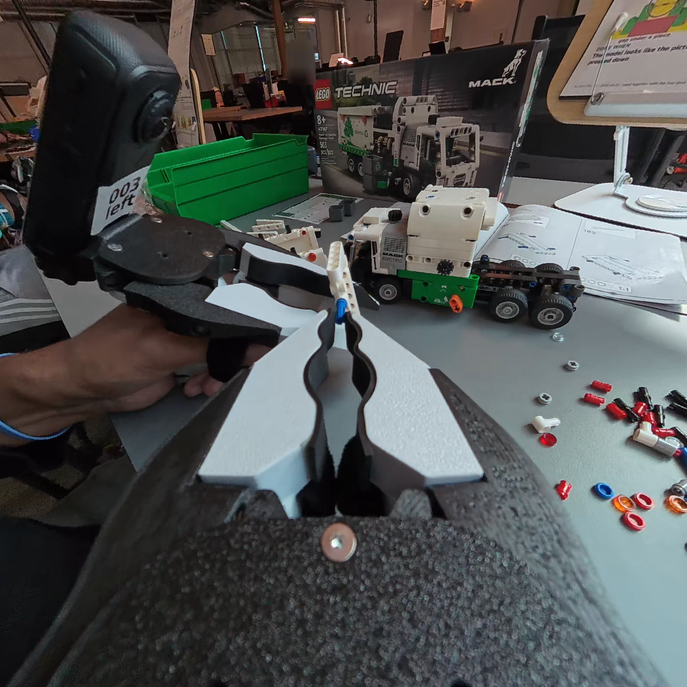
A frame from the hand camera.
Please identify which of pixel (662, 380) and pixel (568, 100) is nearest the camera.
pixel (662, 380)

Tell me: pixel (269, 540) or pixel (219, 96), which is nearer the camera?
pixel (269, 540)

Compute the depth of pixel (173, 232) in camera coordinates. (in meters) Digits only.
0.169

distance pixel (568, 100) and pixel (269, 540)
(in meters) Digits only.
0.560

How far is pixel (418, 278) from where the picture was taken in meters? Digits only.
0.269

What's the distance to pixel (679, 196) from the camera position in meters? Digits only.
0.410

